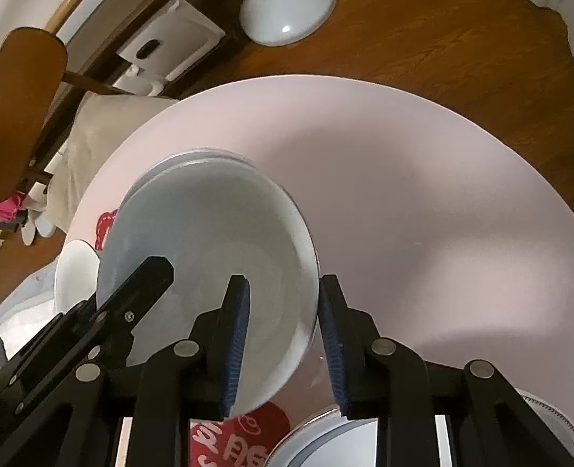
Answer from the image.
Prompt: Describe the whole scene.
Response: A black gripper reaches over a pale, rounded tabletop, with its fingers at a greyish-white container with a round opening. Red-and-white patterned material shows beside the container, and part of another pale round object is at the bottom edge. Beyond the table there is a brown wooden floor and part of a wooden chair.

Prompt: which one closer to camera, the red-and-white printed mat at (232, 453) or the spot at pixel (51, 24)? Tell me briefly.
Response: The red-and-white printed mat at (232, 453), I think.

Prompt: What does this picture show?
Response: It shows a black gripper at a greyish-white round container over a pale table, with a wooden floor behind.

Prompt: Check which of the spot at pixel (396, 7) and the spot at pixel (339, 422) is farther from the camera. Tell me briefly.
Response: The spot at pixel (396, 7), by depth.

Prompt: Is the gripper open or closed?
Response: The gripper is open, with a gap between its black fingers.

Prompt: Check which of the spot at pixel (199, 345) and the spot at pixel (413, 7) is farther from the camera. Tell me briefly.
Response: The spot at pixel (413, 7), it's more distant.

